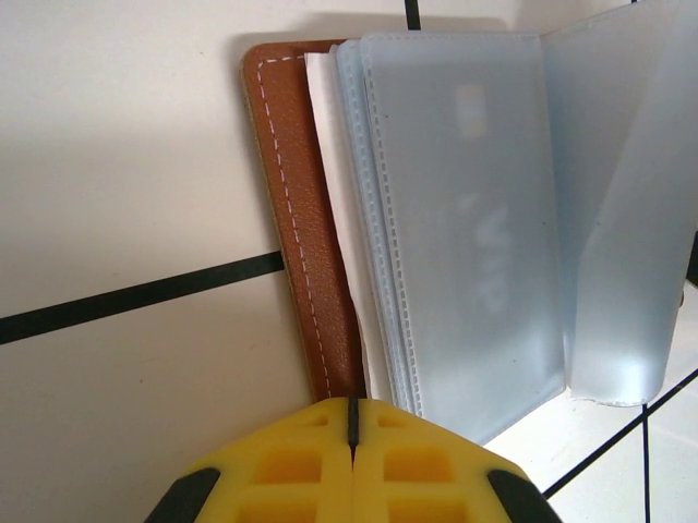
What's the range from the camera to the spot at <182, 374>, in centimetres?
7.8
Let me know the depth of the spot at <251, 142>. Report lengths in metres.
0.081
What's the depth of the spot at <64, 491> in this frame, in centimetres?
7.0
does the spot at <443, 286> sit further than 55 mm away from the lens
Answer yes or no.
yes
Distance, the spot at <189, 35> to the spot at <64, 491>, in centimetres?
7.9
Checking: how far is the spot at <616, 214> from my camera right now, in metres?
0.101
